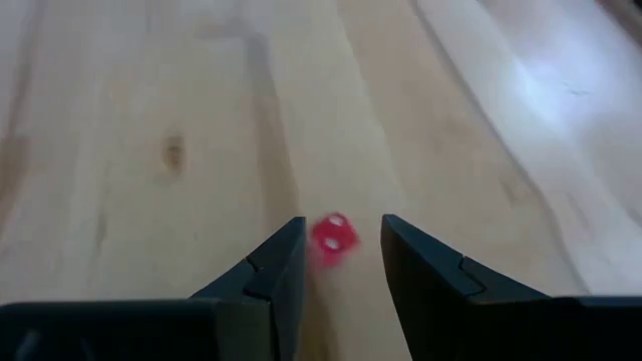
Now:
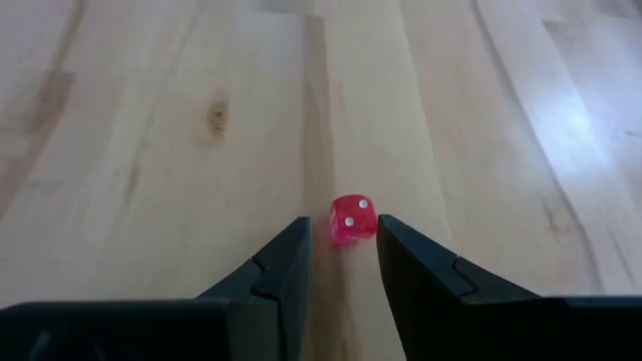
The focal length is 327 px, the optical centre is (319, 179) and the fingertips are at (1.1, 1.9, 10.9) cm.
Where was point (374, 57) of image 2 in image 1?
[319, 66]
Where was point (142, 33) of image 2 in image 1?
[90, 84]
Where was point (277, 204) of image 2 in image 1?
[244, 225]
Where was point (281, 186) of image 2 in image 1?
[245, 207]
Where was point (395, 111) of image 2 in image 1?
[346, 115]
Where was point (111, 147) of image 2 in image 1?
[76, 198]
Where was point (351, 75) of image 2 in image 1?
[299, 88]
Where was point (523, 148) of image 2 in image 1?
[472, 126]
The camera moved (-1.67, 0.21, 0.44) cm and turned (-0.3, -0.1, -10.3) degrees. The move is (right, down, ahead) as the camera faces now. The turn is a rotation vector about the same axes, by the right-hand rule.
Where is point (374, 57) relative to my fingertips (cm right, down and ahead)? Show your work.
Match in image 1: (319, 66)
Lens distortion: small
Corrected for the turn = (319, 66) rotated by (0.3, 0.1, 10.3) degrees = (340, 66)
Parallax in x = 340 − 374 = -34 px
Pixels from centre = 340 − 319 = 21 px
Depth = (focal length × move right − pixels from centre × move ahead) ÷ parallax = (327 × (-1.67) − 21 × 0.44) ÷ (-34) = (-546.09 − 9.24) ÷ (-34) = -555.33 ÷ (-34) = 16.3 cm
Right of the camera = (x − centre x) × depth ÷ focal length = (374 − 319) × 16.3 ÷ 327 = 2.7 cm
Down from the camera = (y − centre y) × depth ÷ focal length = (57 − 179) × 16.3 ÷ 327 = -6.1 cm
From the fingertips = (right, down, depth) − fingertips = (2.7, -6.1, 16.3) − (1.1, 1.9, 10.9) = (1.6, -8.0, 5.4) cm
Would the fingertips close on that exact spot? no
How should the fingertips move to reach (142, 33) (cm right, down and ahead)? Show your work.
Match in image 1: (90, 84)
Lens distortion: small
Corrected for the turn = (90, 84) rotated by (0.3, 0.1, 10.3) degrees = (111, 43)
Parallax in x = 111 − 142 = -31 px
Pixels from centre = 111 − 319 = -208 px
Depth = (focal length × move right − pixels from centre × move ahead) ÷ parallax = (327 × (-1.67) − (-208) × 0.44) ÷ (-31) = (-546.09 − (-91.52)) ÷ (-31) = -454.57 ÷ (-31) = 14.7 cm
Right of the camera = (x − centre x) × depth ÷ focal length = (142 − 319) × 14.7 ÷ 327 = -8.0 cm
Down from the camera = (y − centre y) × depth ÷ focal length = (33 − 179) × 14.7 ÷ 327 = -6.6 cm
From the fingertips = (right, down, depth) − fingertips = (-8.0, -6.6, 14.7) − (1.1, 1.9, 10.9) = (-9.1, -8.5, 3.8) cm
Would the fingertips close on that exact spot? no
